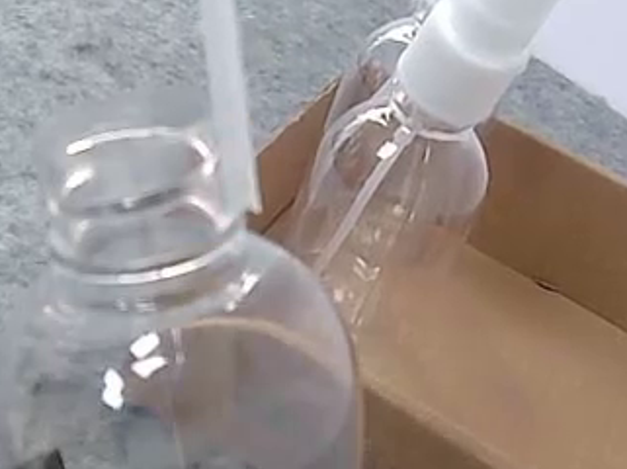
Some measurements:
Work out how far pixel <510, 419> is from the camera's viewpoint. No need to be exact. Reply in plain English. -> Approximately 29cm.
Work out how far pixel <557, 466> is from the camera's viewpoint. No need to be exact. Reply in plain English. -> Approximately 28cm.
Work out how far pixel <424, 438> is from the camera's viewpoint. No need to be exact. Reply in plain English. -> Approximately 20cm.
Work out how far pixel <506, 212> is from the camera's viewpoint. No need to be exact. Reply in plain English. -> Approximately 34cm.
Work out how far pixel <450, 210> is from the camera's viewpoint. No need to be exact. Reply in plain English. -> Approximately 21cm.
Work out how far pixel <459, 401> is from the camera's viewpoint. No need to be exact. Reply in plain English. -> Approximately 29cm.
Where along the depth axis is pixel <366, 235>, counting from the camera? No need to be exact. Reply in plain English. -> Close to 22cm.
